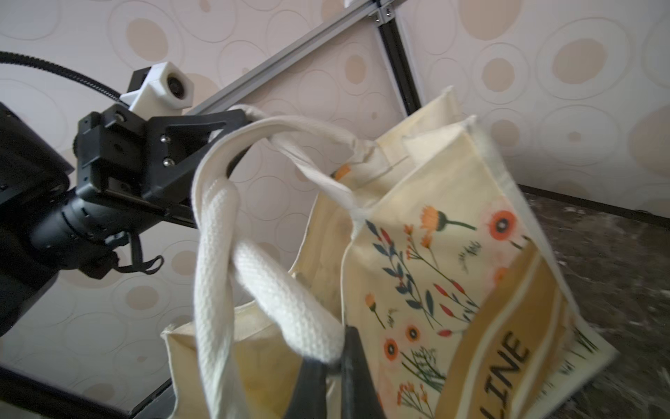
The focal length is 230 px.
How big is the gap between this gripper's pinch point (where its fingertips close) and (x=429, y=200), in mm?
106

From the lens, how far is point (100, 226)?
0.18 m

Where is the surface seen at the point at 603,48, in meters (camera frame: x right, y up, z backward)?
(0.349, 0.194, -0.303)

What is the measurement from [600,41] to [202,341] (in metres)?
0.51

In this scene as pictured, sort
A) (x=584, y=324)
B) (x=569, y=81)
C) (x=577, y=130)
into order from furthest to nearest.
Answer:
(x=577, y=130) → (x=569, y=81) → (x=584, y=324)

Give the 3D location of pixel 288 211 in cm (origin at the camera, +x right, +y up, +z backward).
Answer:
(-11.5, -0.8, -58.6)

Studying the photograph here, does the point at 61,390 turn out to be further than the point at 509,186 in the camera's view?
Yes

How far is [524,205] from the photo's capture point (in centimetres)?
16.2

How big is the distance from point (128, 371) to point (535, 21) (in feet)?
3.29

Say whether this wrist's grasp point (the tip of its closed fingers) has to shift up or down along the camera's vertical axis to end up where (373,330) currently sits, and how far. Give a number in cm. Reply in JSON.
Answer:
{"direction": "down", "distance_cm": 2.5}

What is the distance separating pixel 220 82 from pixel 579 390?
0.67m

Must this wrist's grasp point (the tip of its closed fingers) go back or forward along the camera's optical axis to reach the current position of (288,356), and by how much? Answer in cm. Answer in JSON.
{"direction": "back", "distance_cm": 1.8}

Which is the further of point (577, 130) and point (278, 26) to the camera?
point (278, 26)

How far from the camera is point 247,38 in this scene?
45.1cm

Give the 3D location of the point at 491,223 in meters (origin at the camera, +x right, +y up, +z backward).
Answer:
(0.109, -0.010, -0.162)

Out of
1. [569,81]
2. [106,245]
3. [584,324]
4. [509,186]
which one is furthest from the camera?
[569,81]

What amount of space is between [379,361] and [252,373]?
0.423 feet

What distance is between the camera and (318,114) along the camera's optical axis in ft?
1.80

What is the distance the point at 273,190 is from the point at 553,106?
21.53 inches

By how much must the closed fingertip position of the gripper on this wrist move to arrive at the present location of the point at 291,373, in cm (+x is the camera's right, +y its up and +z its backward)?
(-3.0, -6.0, -7.1)

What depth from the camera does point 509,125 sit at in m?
0.46

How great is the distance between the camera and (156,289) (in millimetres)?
513

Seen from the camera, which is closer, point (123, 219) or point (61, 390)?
point (123, 219)

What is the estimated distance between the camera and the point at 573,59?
33.2cm

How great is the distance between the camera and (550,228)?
39.3 cm

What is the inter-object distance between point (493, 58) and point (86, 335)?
0.94m

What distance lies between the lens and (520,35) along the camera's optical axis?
364mm
